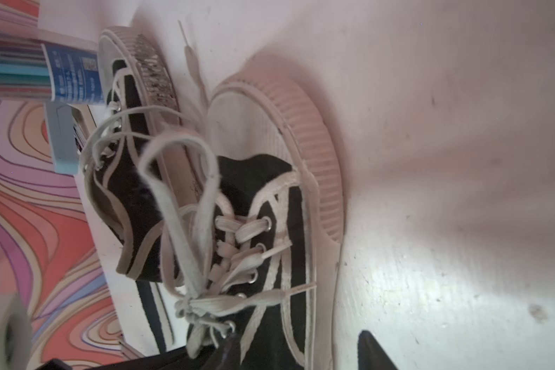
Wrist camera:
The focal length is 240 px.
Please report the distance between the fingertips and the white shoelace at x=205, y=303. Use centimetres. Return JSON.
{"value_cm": 6.6}
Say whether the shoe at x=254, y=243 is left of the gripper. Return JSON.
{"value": true}
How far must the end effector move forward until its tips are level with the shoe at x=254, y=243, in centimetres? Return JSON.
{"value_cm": 5.9}
